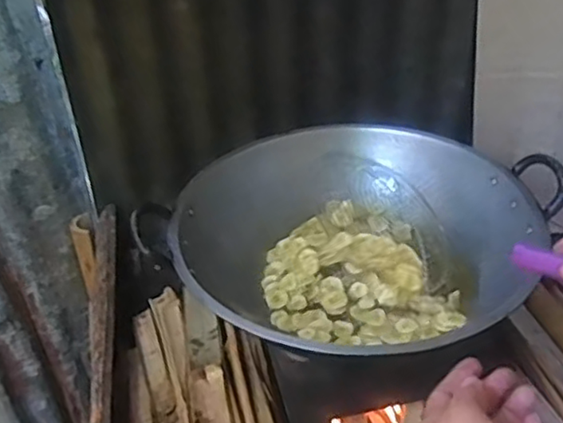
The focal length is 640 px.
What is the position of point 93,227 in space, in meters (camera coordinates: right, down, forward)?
(-0.315, 0.027, 1.075)

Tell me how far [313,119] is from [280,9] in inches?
7.71

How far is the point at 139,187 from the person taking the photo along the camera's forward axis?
1.093 meters

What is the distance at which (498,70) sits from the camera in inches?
41.46

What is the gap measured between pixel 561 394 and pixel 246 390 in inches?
15.11

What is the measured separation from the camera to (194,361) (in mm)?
838

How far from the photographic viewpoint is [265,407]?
0.782 m

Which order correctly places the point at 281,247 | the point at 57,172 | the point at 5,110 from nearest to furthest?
the point at 281,247 → the point at 5,110 → the point at 57,172

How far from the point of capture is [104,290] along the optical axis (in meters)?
0.905

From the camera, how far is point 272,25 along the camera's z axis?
98.3cm

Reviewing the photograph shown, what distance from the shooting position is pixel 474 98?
3.532ft

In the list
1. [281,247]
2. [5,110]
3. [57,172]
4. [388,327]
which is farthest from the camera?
[57,172]

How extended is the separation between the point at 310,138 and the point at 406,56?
28.9 cm

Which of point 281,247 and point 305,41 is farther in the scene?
point 305,41

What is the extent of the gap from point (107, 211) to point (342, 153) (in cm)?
42.8

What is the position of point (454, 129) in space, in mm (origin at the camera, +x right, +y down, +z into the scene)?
(298, -142, 1100)

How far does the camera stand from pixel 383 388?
78.3cm

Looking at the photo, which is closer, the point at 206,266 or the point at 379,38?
the point at 206,266

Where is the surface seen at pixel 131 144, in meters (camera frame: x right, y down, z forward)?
(-0.247, -0.111, 1.046)

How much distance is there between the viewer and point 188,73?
1.010 meters

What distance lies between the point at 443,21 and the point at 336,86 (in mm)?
201

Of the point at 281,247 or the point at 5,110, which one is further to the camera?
the point at 5,110

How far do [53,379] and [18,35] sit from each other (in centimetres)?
59.0
